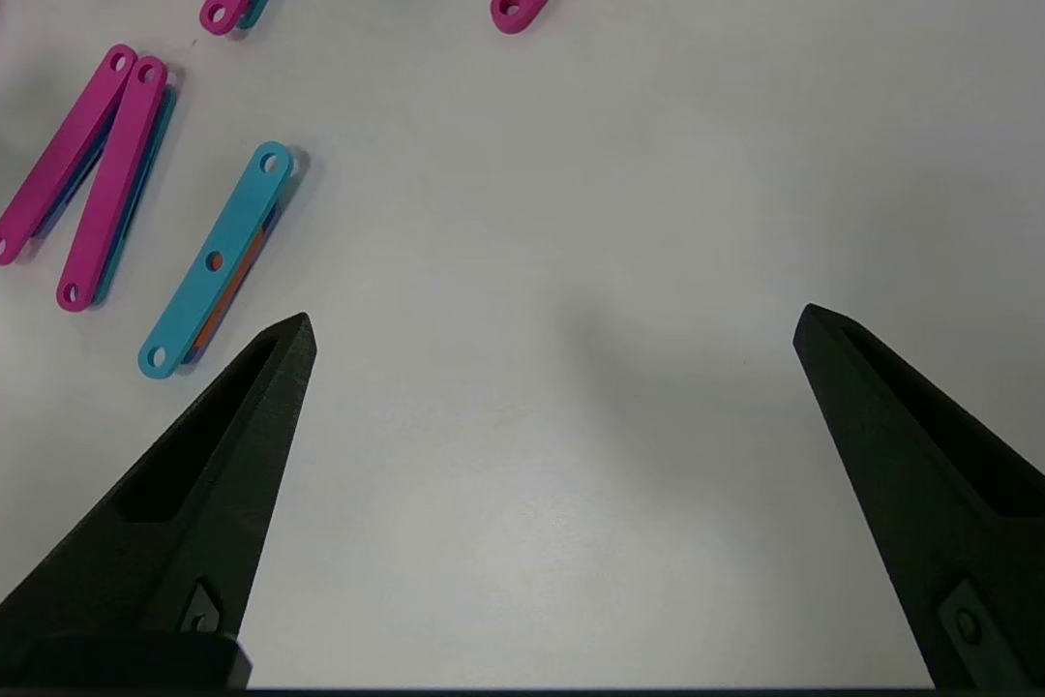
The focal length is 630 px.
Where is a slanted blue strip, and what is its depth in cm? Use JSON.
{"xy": [258, 187], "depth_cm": 27.6}
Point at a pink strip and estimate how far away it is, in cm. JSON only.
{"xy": [48, 177], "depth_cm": 31.2}
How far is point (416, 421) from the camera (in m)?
0.254
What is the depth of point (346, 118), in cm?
28.2
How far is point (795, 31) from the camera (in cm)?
23.5
